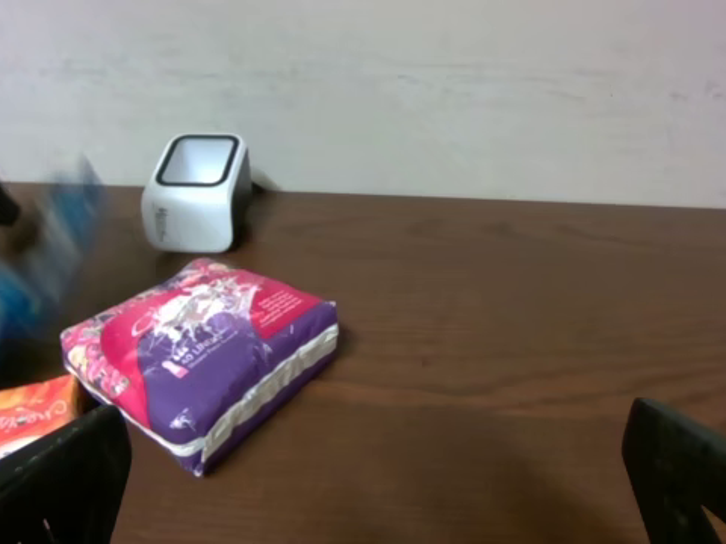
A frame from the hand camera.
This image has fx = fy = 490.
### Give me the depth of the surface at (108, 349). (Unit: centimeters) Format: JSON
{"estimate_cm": 28.0}

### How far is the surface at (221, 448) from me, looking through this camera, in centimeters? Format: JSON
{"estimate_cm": 26.6}

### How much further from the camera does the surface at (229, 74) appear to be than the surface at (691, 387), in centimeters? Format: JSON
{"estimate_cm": 22.1}

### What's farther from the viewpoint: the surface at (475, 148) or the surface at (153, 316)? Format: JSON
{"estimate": "surface at (475, 148)"}

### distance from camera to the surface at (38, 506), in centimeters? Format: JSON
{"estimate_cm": 6.9}

